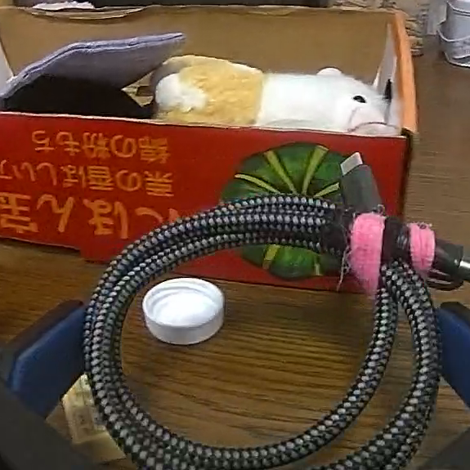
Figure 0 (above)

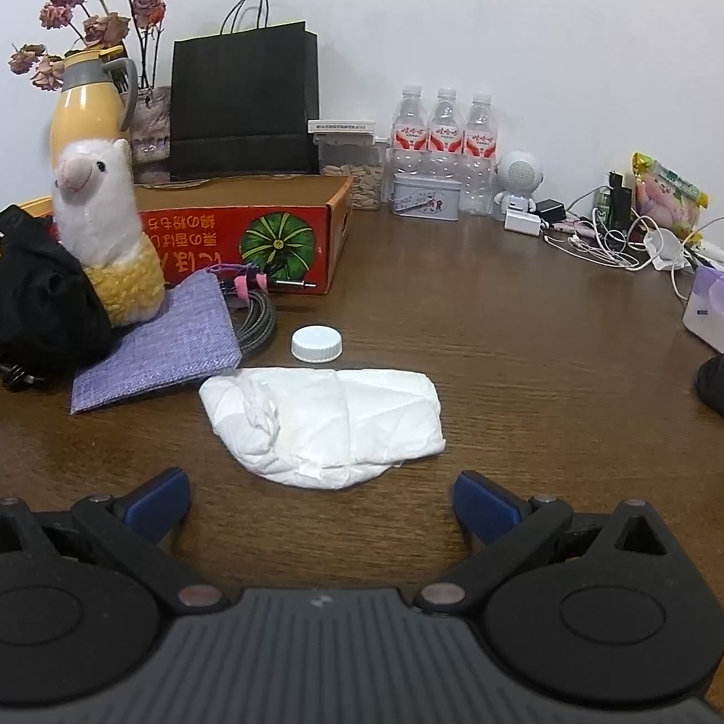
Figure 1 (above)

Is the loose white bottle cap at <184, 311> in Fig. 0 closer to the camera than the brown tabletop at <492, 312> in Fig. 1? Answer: yes
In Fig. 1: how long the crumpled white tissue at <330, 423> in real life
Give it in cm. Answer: 10.3 centimetres
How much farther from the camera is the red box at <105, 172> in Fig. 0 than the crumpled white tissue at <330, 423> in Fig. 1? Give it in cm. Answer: 6.2 centimetres
